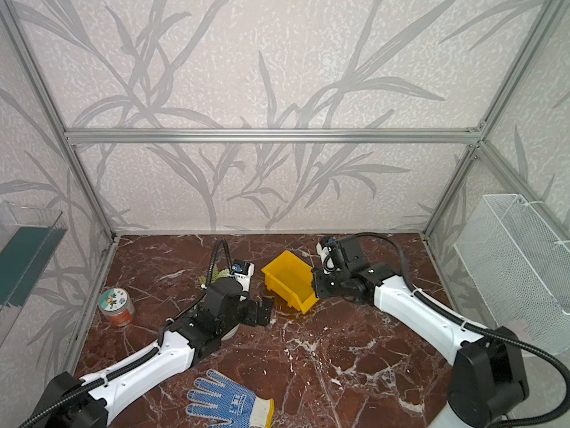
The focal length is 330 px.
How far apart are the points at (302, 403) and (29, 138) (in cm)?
96.5
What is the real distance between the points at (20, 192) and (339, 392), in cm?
94.9
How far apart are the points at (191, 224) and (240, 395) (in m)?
0.653
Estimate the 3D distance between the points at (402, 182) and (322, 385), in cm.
71.4
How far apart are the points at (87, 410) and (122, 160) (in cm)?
82.8
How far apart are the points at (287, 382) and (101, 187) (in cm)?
85.9
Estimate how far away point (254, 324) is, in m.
0.748
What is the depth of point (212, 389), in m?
0.870
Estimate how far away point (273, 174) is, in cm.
110.1
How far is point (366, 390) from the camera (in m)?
0.876
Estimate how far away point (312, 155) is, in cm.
104.3
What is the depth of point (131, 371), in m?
0.492
